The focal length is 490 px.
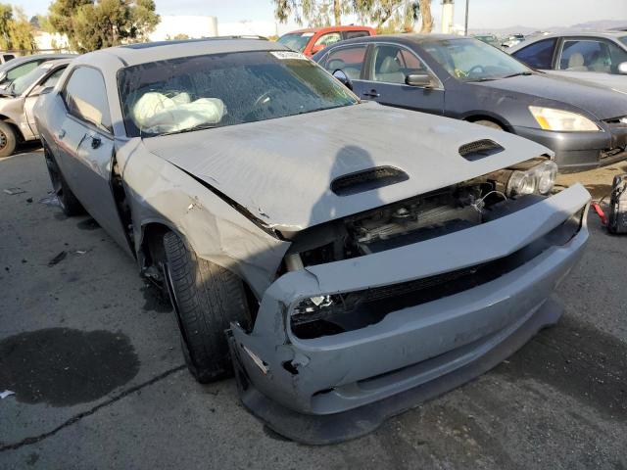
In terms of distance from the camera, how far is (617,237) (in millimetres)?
3855

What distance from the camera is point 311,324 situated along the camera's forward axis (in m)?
1.88

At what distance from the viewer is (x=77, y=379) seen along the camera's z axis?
256 centimetres

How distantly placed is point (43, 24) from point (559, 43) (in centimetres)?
3798

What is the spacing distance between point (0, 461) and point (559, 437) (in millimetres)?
2321

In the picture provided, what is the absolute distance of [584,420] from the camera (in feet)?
6.87

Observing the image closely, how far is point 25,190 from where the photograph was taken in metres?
6.23

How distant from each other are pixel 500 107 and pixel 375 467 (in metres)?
3.96

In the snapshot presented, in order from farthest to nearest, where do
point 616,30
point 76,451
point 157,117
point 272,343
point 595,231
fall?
point 616,30
point 595,231
point 157,117
point 76,451
point 272,343

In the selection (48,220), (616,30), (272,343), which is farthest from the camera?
(616,30)

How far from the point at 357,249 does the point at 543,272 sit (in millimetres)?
784

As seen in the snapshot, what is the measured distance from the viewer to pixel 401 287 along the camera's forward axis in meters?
1.97

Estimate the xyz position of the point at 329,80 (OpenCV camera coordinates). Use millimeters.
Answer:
(120, -1145, 3666)

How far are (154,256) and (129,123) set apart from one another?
2.60 ft

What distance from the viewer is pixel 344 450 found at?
2020 millimetres

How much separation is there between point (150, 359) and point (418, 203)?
65.1 inches

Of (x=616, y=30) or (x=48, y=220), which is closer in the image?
(x=48, y=220)

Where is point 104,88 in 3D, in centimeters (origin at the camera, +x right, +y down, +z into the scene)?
(-134, -94, 317)

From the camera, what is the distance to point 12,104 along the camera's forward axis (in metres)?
7.98

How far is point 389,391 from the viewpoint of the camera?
6.36ft

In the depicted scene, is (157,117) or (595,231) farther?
(595,231)

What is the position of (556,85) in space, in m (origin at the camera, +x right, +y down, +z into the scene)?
(2.52, -1.55, 5.12)

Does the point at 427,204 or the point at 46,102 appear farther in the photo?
the point at 46,102
